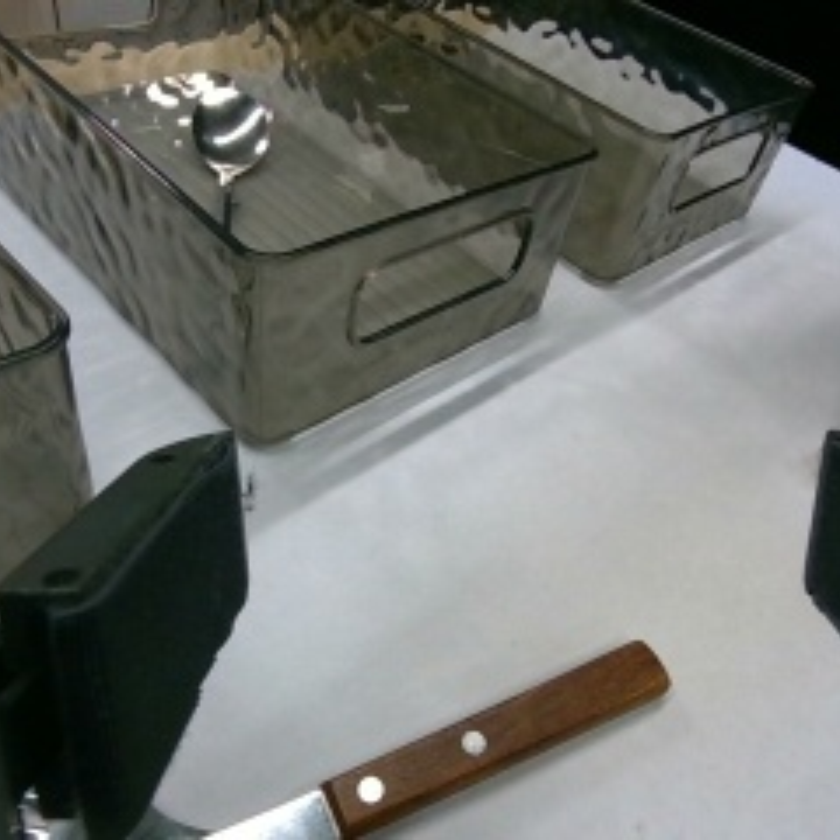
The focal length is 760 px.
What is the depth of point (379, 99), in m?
0.35
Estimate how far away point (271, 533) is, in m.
0.23
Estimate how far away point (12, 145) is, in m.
0.29
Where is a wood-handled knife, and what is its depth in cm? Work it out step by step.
Location: (449, 761)
Edge pixels: (428, 737), (453, 791)
Span in the image = sqrt((453 - 428)^2 + (791 - 737)^2) = 60 px
True span ≈ 1.3 cm
Depth = focal length * true span / span in the image = 760 * 1.3 / 60 = 16.5 cm
